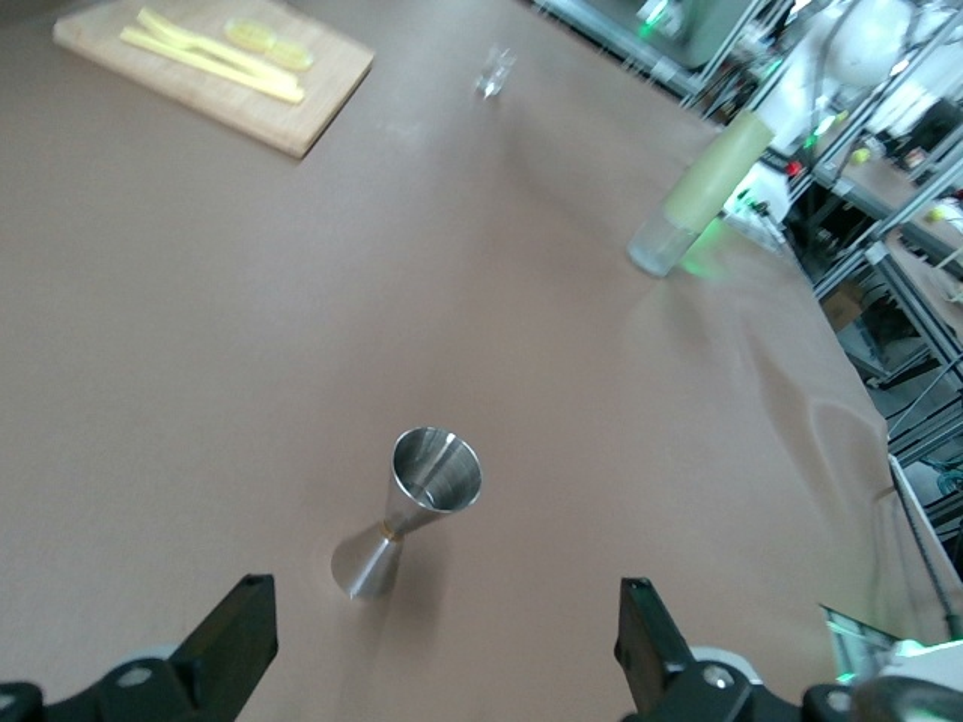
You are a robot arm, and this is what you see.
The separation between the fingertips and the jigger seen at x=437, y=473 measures 5.2 inches.
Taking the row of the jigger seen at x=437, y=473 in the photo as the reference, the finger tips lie below it.
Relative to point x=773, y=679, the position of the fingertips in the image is higher.
